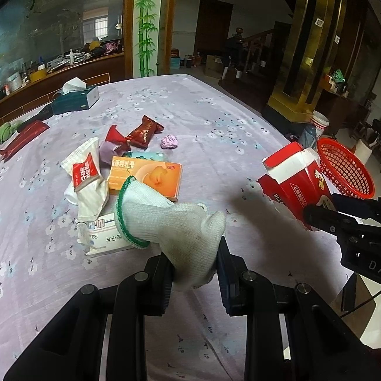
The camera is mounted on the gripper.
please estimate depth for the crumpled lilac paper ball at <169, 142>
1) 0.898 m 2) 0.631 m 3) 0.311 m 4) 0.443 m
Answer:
3
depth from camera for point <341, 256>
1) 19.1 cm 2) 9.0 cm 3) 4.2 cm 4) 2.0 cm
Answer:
1
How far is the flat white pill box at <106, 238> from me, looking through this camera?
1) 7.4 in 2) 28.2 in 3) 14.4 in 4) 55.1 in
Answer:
1
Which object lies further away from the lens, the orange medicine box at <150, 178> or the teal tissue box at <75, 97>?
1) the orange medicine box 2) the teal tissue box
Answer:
2
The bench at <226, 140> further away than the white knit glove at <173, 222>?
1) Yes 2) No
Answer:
1
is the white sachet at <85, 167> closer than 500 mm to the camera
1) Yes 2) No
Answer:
1
